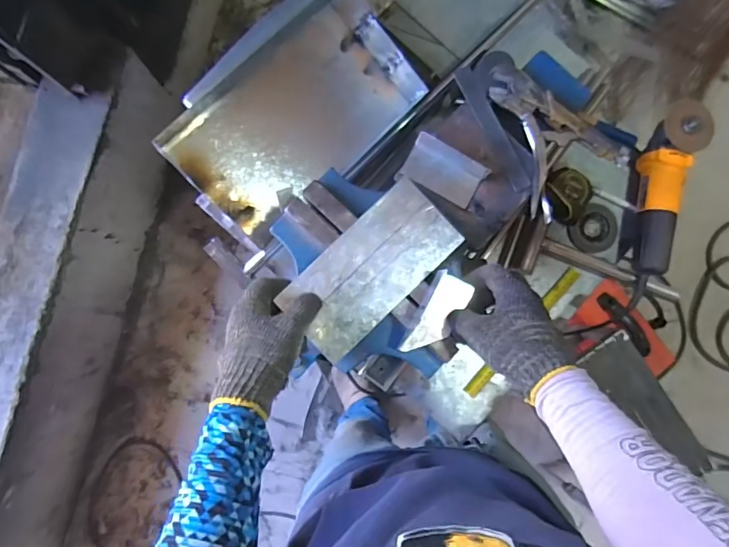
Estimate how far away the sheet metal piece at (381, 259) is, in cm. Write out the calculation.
Endpoints: (307, 335), (437, 209)
True span ≈ 20.6 cm
Span in pixels = √((437 - 307)² + (335 - 209)²) = 181 px
Focal length ≈ 460 px
Depth = focal length · true span / span in pixels = 460 · 20.6 / 181 = 52.4 cm
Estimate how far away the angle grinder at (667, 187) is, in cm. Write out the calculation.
Endpoints: (693, 99), (636, 270)
True span ≈ 29.7 cm
Span in pixels = √((693 - 636)² + (270 - 99)²) = 180 px
Depth = focal length · true span / span in pixels = 460 · 29.7 / 180 = 75.9 cm
